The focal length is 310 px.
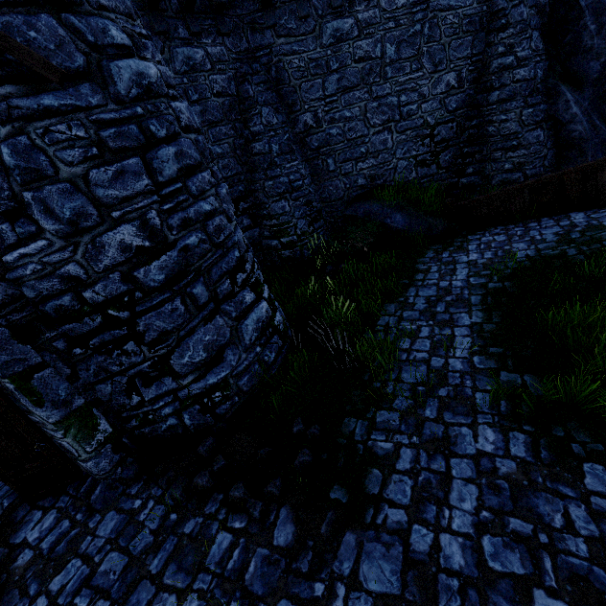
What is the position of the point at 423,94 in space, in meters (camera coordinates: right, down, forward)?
(4.06, -7.05, 10.38)

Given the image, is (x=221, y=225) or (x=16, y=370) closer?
(x=16, y=370)

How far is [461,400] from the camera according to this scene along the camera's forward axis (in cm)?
449

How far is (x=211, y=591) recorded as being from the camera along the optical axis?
3.24 m

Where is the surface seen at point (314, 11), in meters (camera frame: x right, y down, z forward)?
(0.32, -8.62, 9.06)

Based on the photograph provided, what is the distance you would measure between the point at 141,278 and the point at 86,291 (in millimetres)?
672

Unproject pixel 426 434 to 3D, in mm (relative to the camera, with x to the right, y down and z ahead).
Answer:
(1656, 1774, 4135)

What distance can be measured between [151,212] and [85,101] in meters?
1.38

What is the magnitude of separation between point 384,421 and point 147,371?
3658mm

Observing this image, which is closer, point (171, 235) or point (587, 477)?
point (587, 477)

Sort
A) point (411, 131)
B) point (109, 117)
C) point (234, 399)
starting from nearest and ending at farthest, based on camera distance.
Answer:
point (109, 117) → point (234, 399) → point (411, 131)

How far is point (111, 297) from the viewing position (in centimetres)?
418

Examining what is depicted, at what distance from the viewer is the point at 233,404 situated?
17.7 feet

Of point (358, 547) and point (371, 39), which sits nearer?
point (358, 547)

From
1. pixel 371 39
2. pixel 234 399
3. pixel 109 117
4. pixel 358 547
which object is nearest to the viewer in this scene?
pixel 358 547

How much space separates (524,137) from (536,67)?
1978 mm

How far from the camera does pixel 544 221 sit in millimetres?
8728

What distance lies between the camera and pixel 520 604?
8.41ft

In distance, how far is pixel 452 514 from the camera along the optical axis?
10.7 feet

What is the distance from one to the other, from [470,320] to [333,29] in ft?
31.4

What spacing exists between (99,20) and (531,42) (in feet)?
39.2

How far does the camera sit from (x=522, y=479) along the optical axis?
3.42 meters

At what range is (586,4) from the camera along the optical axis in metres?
9.12
